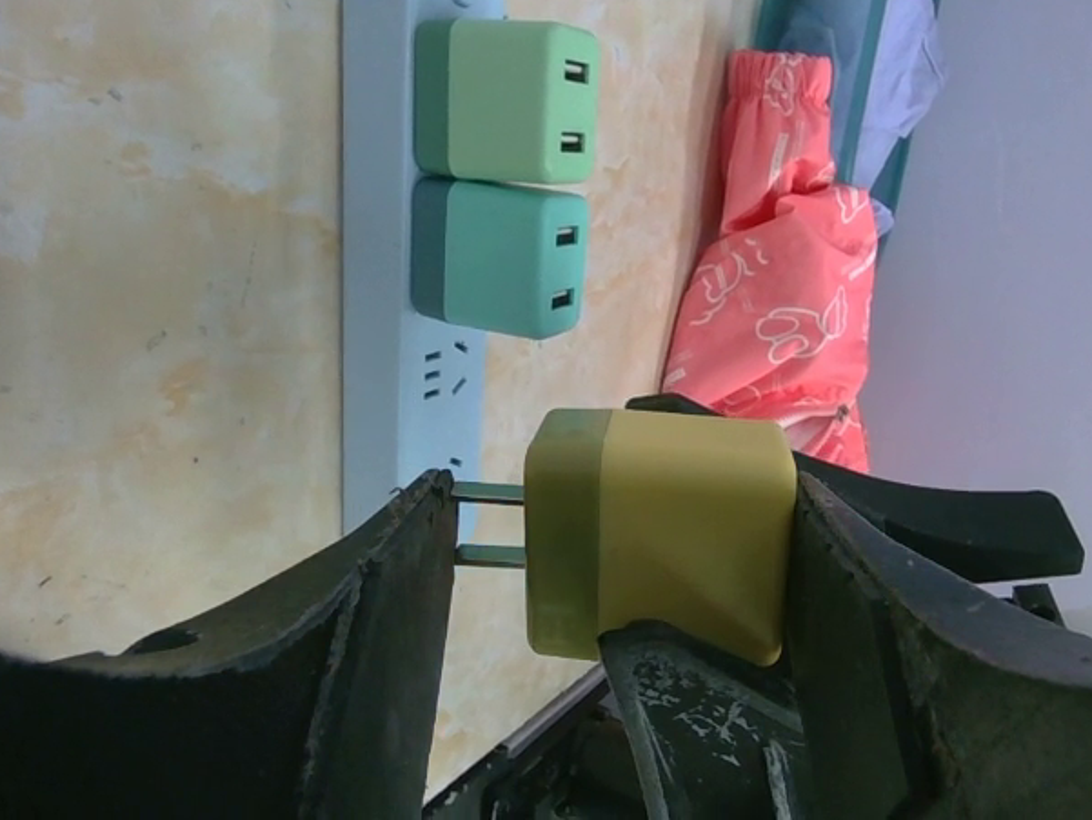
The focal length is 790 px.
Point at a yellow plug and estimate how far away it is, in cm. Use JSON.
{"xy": [660, 491], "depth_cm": 12.5}
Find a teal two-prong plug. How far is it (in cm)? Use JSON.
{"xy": [500, 237], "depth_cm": 21.5}
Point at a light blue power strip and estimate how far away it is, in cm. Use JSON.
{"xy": [415, 360], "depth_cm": 24.4}
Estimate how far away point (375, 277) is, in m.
0.236
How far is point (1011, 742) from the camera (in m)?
0.061
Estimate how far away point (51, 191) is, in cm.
16.7
